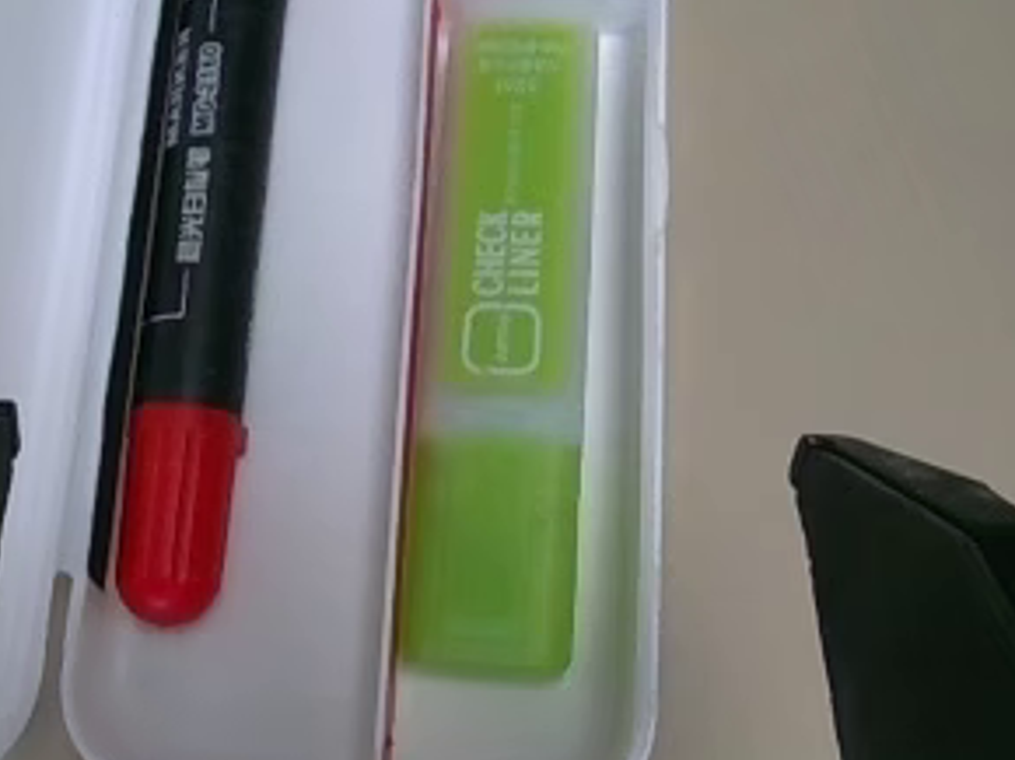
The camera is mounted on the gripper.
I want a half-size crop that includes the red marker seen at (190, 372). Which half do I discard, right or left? right
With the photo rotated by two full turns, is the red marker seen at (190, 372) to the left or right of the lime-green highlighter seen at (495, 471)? left
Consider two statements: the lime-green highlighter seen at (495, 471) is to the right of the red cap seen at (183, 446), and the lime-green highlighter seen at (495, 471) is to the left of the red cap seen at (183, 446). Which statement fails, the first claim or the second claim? the second claim
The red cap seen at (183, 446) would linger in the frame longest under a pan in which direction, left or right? left
